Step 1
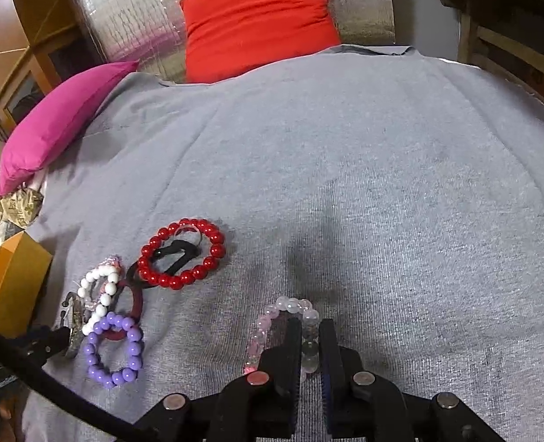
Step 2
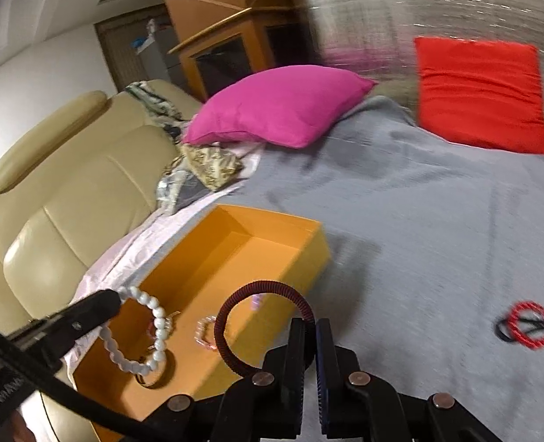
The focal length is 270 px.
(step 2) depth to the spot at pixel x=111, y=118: 780 mm
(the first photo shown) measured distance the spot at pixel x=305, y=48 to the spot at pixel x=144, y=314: 620 mm
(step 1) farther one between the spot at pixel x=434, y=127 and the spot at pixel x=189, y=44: the spot at pixel x=189, y=44
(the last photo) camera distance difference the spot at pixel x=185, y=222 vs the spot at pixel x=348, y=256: 255 mm
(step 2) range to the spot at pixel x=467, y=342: 196 mm
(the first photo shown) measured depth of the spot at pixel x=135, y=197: 283 mm
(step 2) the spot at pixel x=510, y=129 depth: 473 mm
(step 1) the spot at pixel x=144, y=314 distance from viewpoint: 169 mm
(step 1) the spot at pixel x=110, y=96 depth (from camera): 520 mm
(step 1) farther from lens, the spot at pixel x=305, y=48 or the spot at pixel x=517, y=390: the spot at pixel x=305, y=48
